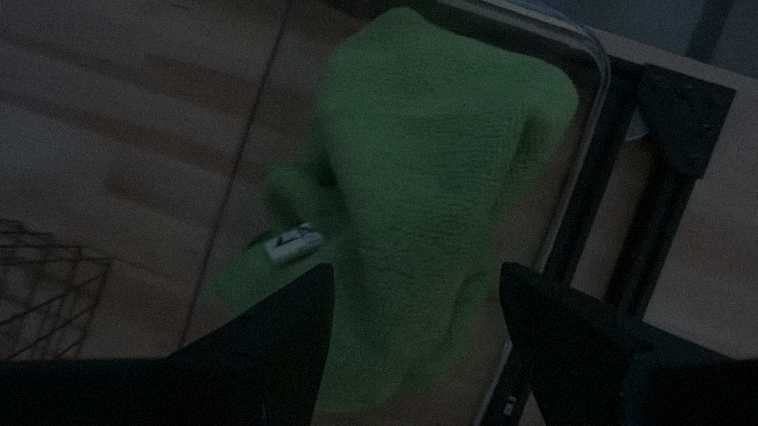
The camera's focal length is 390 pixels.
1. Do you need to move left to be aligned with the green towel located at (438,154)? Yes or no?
no
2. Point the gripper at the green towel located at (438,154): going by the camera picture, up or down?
Up.
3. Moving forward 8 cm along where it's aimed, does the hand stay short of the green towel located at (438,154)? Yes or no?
no
